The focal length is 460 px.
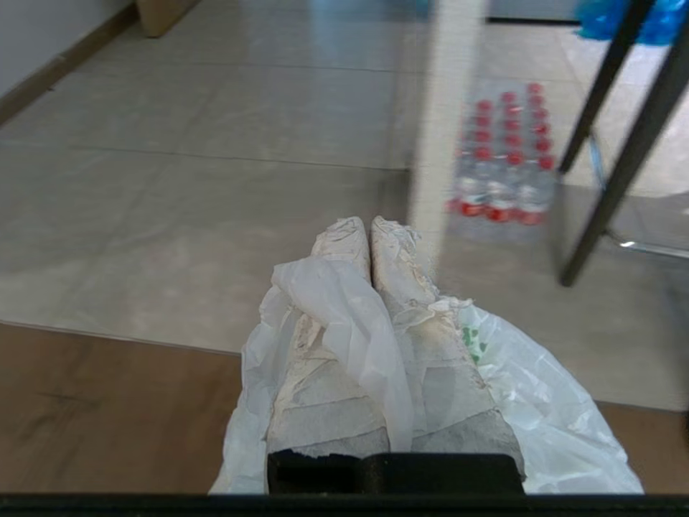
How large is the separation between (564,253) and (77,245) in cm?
110.3

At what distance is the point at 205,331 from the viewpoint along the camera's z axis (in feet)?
2.894

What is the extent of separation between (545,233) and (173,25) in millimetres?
1823

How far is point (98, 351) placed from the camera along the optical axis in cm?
84.6

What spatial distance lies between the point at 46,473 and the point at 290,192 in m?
0.776

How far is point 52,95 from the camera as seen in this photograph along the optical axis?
5.153 ft

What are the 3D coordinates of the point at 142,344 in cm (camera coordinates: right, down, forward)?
(-38.2, 16.2, 86.0)

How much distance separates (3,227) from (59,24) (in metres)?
0.983

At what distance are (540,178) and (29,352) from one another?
1044 mm

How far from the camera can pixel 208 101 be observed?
5.056ft

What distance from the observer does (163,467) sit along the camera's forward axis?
70.4 centimetres

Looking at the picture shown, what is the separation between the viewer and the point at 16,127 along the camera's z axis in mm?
1420

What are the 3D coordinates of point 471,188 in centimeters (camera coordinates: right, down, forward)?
(26.6, -14.7, 99.5)

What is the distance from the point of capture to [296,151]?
1329 mm

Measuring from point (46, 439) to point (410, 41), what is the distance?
181.8 cm

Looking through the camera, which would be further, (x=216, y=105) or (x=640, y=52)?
(x=640, y=52)

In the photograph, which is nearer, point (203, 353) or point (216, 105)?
point (203, 353)

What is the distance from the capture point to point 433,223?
592 millimetres

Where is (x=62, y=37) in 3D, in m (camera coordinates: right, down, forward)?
(-1.039, -0.811, 1.659)

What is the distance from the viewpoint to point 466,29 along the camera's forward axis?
0.427 metres

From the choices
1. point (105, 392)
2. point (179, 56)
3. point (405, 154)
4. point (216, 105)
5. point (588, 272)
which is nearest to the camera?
point (105, 392)

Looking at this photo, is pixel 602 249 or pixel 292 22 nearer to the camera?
pixel 602 249

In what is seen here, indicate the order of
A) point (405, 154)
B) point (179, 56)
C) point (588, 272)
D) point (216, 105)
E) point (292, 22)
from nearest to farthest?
point (588, 272)
point (405, 154)
point (216, 105)
point (179, 56)
point (292, 22)
